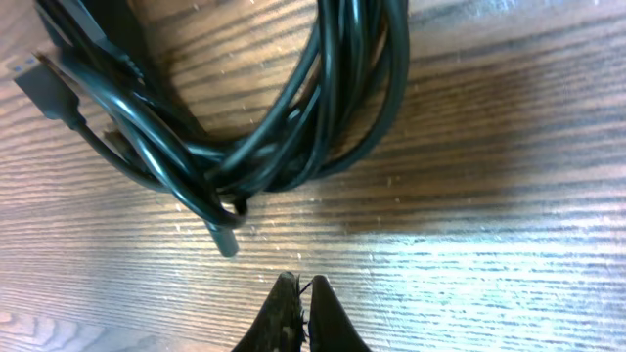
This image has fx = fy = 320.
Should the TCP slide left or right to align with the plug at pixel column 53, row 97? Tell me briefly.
Relative to my fingers, the plug at pixel column 53, row 97 is on my left.
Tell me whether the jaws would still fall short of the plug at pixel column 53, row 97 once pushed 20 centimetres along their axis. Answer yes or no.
No
